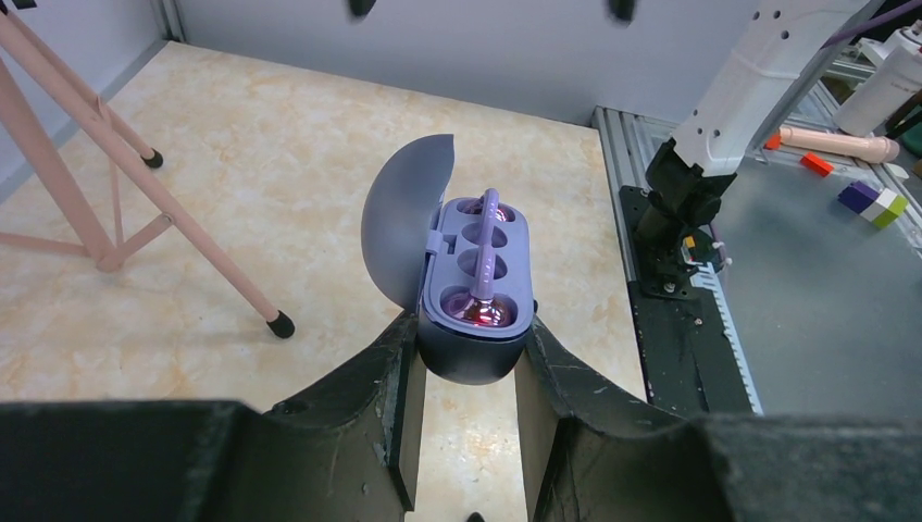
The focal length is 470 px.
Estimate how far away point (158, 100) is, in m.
0.64
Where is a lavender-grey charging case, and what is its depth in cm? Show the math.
Location: (431, 261)
Endpoints: (391, 158), (517, 358)
Apparent size = sqrt((517 - 391)**2 + (358 - 158)**2) = 236 px
True size ~ 6.0 cm
Distance = focal length * true size / apparent size = 470 * 6.0 / 236 = 11.9 cm
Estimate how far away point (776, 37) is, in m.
0.41
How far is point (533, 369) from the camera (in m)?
0.10
